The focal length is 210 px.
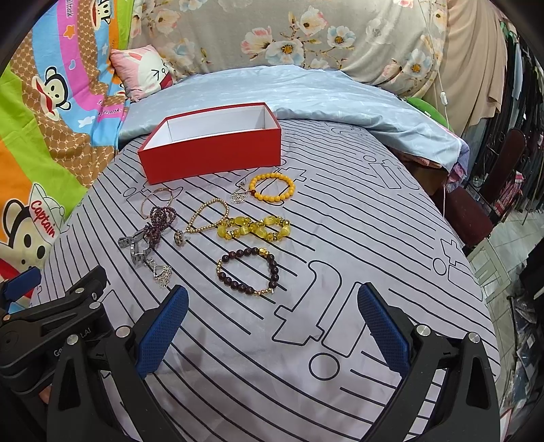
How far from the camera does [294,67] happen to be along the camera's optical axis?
0.948 metres

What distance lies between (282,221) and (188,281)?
0.409 feet

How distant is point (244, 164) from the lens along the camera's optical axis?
0.321 metres

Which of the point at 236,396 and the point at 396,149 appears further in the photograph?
the point at 396,149

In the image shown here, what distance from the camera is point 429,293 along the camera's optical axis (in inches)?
7.07

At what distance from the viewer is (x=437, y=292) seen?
179 millimetres

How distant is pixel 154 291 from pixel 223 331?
86 mm

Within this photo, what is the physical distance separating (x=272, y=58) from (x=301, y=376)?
4.435 feet

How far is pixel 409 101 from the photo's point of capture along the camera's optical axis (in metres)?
0.829

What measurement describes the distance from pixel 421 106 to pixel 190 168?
1.176 meters

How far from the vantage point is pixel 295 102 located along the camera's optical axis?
0.503 m

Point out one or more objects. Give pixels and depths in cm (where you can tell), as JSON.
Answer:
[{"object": "yellow stone bracelet", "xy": [253, 230]}, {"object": "red box", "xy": [211, 150], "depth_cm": 29.0}, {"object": "striped bedsheet", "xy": [340, 391], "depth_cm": 12.7}]

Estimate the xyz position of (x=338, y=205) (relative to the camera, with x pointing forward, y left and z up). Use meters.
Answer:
(0.271, -0.087, 0.031)

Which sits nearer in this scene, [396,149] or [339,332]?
[339,332]

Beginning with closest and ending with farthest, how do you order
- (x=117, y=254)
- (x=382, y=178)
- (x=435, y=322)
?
1. (x=435, y=322)
2. (x=117, y=254)
3. (x=382, y=178)

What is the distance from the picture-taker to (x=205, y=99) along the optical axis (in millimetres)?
560

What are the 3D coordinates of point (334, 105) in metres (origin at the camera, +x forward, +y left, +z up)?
(0.517, -0.176, 0.356)

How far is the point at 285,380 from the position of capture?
13.6 cm
